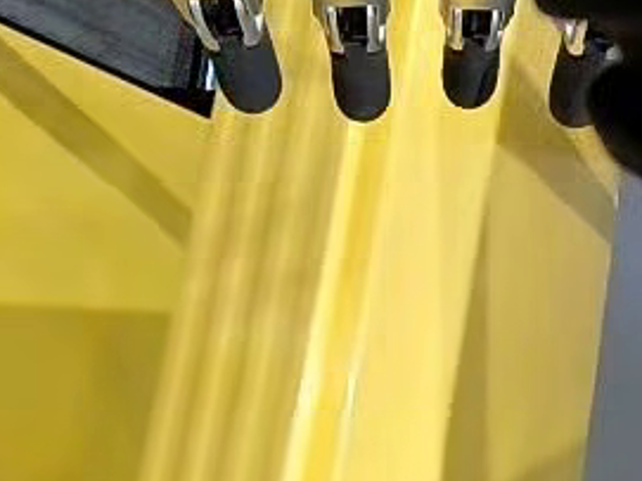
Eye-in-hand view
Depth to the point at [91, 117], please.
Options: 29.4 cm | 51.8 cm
51.8 cm
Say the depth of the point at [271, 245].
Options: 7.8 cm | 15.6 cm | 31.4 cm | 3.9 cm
15.6 cm
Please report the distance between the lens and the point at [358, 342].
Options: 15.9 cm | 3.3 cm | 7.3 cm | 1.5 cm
15.9 cm
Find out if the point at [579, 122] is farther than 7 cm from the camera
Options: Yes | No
Yes
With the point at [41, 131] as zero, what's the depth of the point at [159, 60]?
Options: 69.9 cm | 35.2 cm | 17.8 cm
35.2 cm
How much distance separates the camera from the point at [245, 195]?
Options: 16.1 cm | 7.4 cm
16.1 cm
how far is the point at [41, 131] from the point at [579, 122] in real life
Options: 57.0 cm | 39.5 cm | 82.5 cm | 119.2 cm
39.5 cm
